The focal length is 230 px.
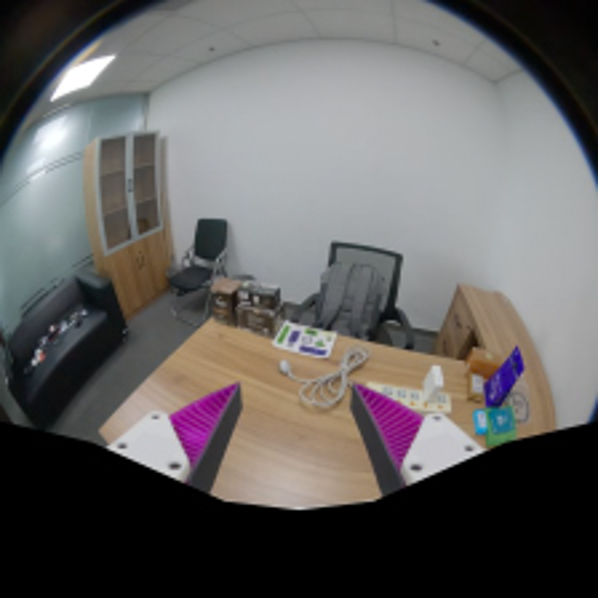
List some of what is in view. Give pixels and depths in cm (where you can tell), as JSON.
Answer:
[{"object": "white cable", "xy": [329, 377]}, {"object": "wooden table", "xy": [268, 455], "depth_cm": 43.9}, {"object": "wooden cabinet", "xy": [129, 228], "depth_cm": 162.9}, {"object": "white power strip", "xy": [409, 396], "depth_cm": 54.5}, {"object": "black office chair", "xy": [396, 270], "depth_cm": 118.6}, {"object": "sofa", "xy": [54, 343]}]

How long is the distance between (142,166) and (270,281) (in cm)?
169.6

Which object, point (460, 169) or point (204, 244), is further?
point (204, 244)

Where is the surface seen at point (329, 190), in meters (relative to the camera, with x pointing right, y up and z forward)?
(0.219, 0.777, 1.560)

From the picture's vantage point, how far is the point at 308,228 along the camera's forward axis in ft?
5.757

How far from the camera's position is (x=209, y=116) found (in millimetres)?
1430

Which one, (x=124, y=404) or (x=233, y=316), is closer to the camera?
(x=124, y=404)

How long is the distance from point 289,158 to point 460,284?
57.89 inches

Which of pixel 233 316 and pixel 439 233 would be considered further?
pixel 439 233

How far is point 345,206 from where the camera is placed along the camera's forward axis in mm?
1589

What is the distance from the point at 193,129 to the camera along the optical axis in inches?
59.95

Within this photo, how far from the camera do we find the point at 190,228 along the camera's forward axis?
2.067 metres

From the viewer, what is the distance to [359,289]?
3.724 feet

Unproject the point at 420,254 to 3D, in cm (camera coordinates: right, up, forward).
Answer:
(91.7, 32.8, 158.3)

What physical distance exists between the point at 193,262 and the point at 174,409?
187.9 cm

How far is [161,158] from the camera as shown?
65.87 inches

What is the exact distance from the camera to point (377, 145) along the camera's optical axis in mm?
1288

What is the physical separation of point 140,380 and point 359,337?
1526mm
